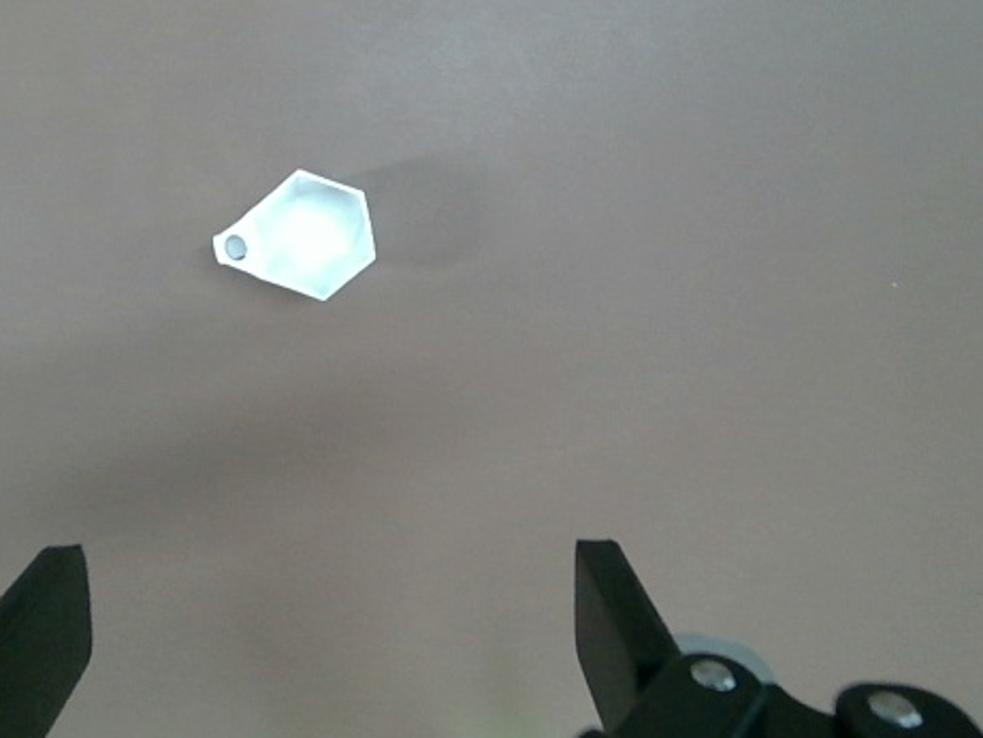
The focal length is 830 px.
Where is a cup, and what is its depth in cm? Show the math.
Location: (299, 235)
Edge pixels: (259, 278), (363, 193)
Apparent size = √((363 − 259)² + (278 − 193)²) = 134 px
Actual size ≈ 9.7 cm
Depth = focal length × actual size / apparent size = 830 × 9.7 / 134 = 60.1 cm
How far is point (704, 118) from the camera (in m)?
0.61
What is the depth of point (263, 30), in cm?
61.4
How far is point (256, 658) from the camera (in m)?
0.68
